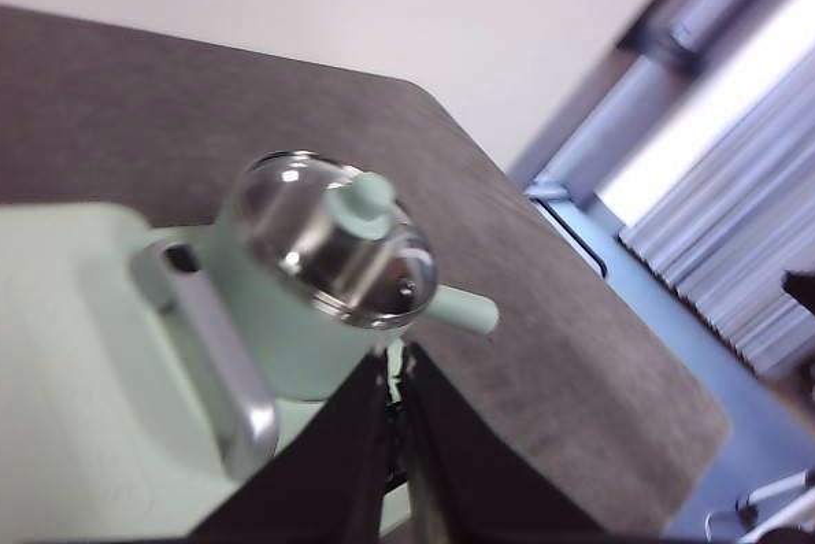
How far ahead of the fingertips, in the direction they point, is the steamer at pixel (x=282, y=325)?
The steamer at pixel (x=282, y=325) is 22.8 cm ahead.

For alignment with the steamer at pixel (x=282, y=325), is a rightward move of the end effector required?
no

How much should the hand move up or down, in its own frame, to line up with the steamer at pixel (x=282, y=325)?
Move the gripper 12.5 cm down.

